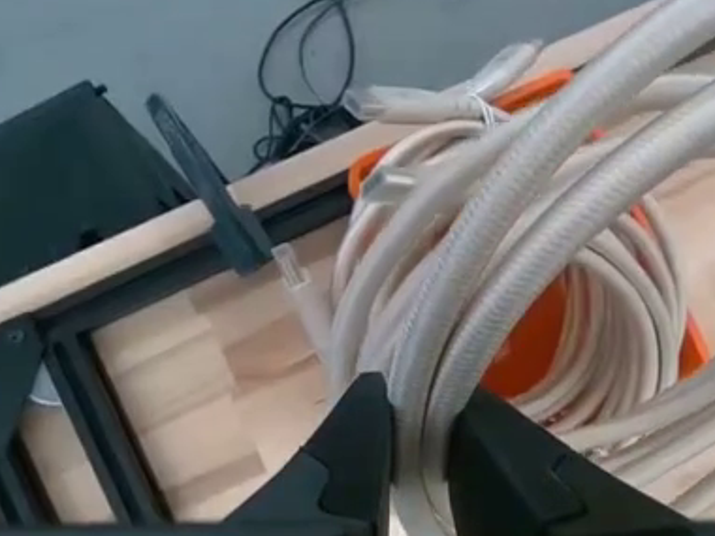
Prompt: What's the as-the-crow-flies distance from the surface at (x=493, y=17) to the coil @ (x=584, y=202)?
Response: 126.8 centimeters

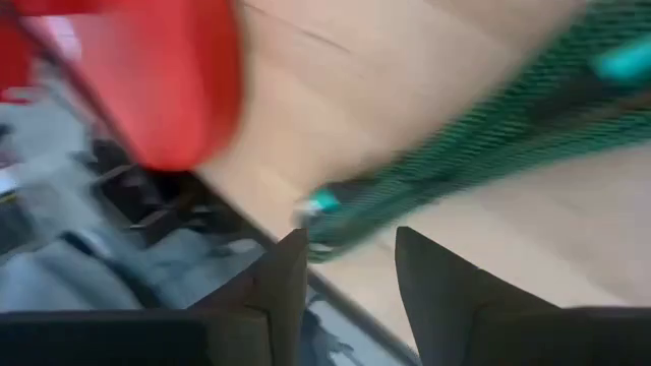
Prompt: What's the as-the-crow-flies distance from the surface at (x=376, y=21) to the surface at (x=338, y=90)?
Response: 2.8 centimeters

